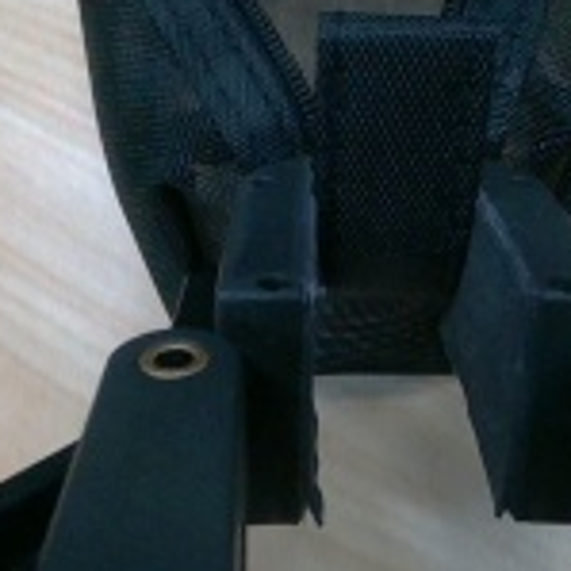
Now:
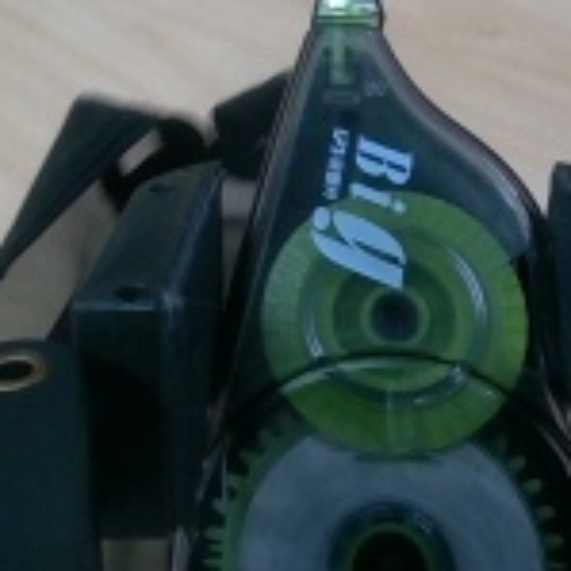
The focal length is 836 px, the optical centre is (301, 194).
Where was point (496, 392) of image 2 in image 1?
moved
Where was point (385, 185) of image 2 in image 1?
moved
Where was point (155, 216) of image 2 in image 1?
on the gripper
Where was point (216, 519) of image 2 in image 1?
moved
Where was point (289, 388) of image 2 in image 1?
moved
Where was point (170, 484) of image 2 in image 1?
on the gripper
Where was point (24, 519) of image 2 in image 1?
on the gripper
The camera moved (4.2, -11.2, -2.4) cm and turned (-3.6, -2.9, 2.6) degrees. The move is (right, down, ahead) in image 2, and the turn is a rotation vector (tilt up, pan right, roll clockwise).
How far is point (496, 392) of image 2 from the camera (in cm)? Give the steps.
Same point in image 1: it moved, so can't triangulate
Depth ≈ 7.8 cm
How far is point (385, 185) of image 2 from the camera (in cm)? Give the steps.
Same point in image 1: it moved, so can't triangulate
Depth ≈ 8.7 cm
